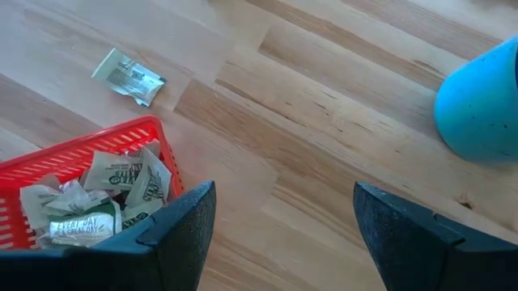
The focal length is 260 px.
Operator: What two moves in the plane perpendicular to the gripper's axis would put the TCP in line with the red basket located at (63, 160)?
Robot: 17.1 cm to the left and 2.8 cm down
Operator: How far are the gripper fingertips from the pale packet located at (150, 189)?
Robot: 14.8 cm
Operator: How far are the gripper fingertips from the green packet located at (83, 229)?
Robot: 17.4 cm
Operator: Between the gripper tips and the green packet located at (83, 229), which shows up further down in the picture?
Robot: the green packet located at (83, 229)
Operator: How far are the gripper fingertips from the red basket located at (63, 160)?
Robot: 19.8 cm
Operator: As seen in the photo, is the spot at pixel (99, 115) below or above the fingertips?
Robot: above
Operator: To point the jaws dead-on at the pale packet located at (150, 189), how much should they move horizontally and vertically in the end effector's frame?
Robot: 10.3 cm to the left and 5.3 cm down
